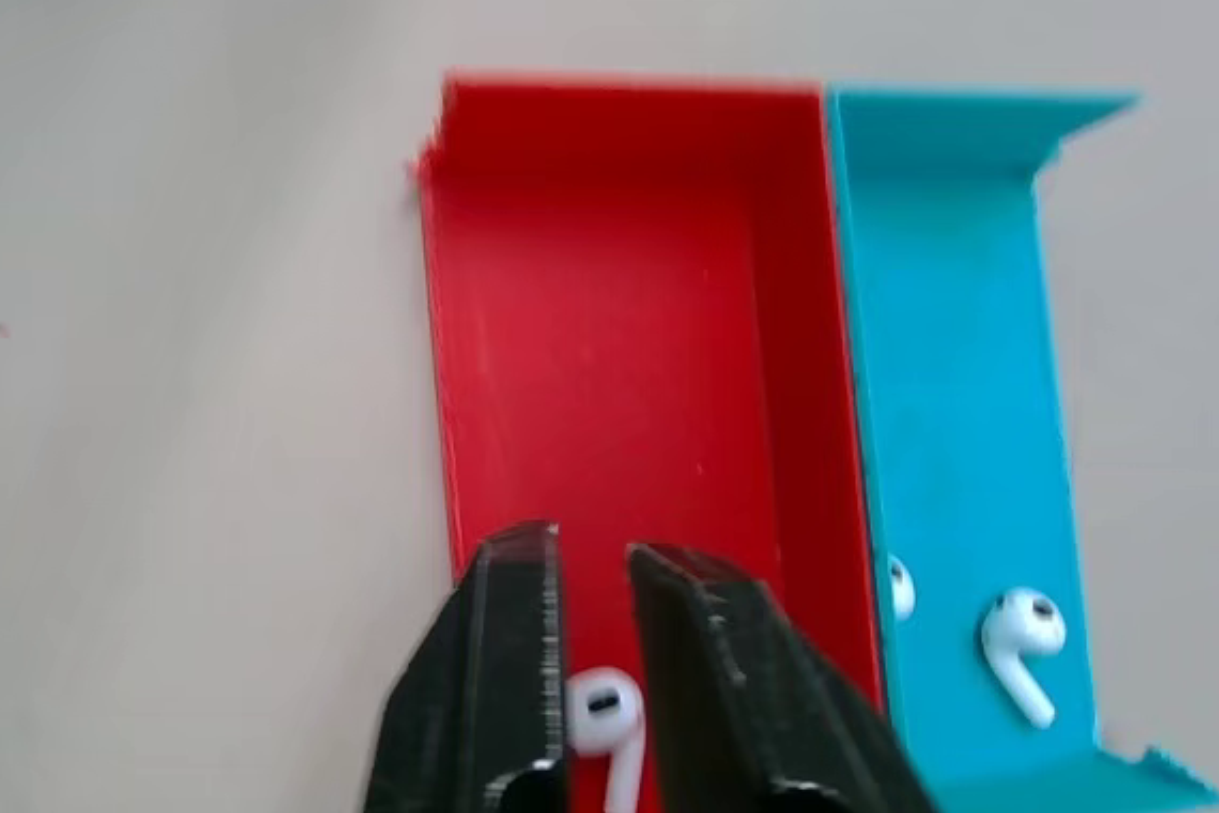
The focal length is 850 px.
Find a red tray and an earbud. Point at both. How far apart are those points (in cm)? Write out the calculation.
Red tray: pixel (634, 274), depth ≈ 17.4 cm
Earbud: pixel (1023, 625), depth ≈ 17.4 cm
Gap across the image ≈ 10.8 cm
Depth gap = 17.4 - 17.4 = 0.0 cm
Distance = sqrt(gap across the image^2 + depth gap^2) = sqrt(10.8^2 + 0.0^2) = 10.8 cm
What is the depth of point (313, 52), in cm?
16.9
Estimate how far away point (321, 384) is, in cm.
16.4
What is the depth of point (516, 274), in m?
0.169
